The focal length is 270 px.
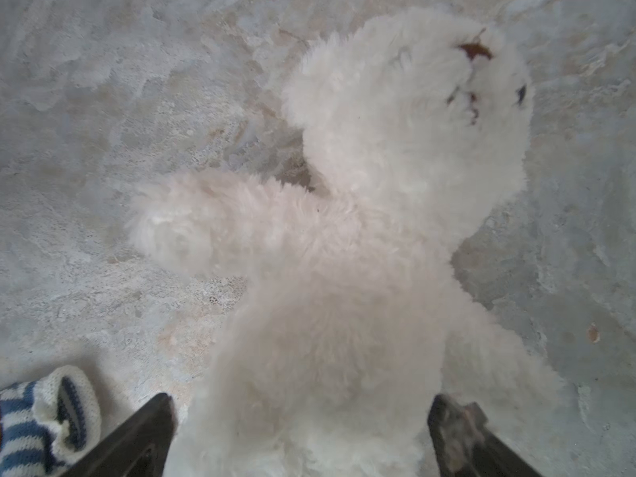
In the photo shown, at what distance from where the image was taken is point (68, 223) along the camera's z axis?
0.204m

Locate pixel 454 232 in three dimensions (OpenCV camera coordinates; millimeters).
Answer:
(64, -2, 133)

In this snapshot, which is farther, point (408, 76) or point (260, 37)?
point (260, 37)

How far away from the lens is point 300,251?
0.395ft

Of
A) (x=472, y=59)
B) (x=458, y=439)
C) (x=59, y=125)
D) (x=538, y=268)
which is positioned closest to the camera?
(x=458, y=439)

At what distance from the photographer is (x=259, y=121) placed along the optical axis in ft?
0.723

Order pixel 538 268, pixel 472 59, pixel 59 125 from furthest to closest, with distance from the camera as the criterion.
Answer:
pixel 59 125 > pixel 538 268 > pixel 472 59

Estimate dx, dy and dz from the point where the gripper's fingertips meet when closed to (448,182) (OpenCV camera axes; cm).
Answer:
(6.5, -7.9, 3.3)

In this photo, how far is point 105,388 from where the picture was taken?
0.591 feet

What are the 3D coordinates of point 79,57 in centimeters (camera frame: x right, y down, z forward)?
(-21.3, -15.0, 23.2)

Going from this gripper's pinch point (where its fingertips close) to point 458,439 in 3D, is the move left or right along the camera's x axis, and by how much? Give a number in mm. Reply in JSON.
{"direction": "right", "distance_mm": 49}

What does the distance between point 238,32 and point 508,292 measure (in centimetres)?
28.6

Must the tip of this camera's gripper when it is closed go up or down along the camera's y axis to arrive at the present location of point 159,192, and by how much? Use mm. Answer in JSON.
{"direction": "up", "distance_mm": 73}

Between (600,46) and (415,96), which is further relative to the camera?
(600,46)

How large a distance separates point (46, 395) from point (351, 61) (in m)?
0.258

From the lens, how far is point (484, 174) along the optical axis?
0.408 feet

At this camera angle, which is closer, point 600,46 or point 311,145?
point 311,145

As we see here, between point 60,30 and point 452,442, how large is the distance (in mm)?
393

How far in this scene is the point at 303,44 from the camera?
233 mm

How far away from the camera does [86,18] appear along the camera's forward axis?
240 millimetres

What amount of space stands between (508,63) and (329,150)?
77mm

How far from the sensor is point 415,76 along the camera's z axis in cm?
11.8

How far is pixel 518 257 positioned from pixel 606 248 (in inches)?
2.29

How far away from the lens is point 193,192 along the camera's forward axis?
103 millimetres

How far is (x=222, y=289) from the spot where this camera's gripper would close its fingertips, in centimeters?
12.4

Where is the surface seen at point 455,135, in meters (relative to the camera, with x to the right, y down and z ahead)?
(0.056, -0.039, 0.118)

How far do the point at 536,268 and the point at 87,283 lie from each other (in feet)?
1.096
